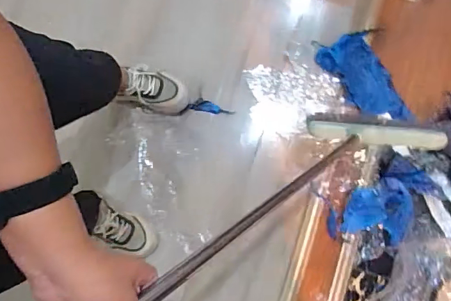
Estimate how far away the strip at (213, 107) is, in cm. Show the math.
Edges: (187, 105), (234, 113)
Real size ≈ 12.8 cm
Size in the image = √((234 − 187)² + (113 − 105)²) = 48 px
Focal length ≈ 440 px
Depth = focal length × real size / size in the image = 440 × 12.8 / 48 = 117.3 cm
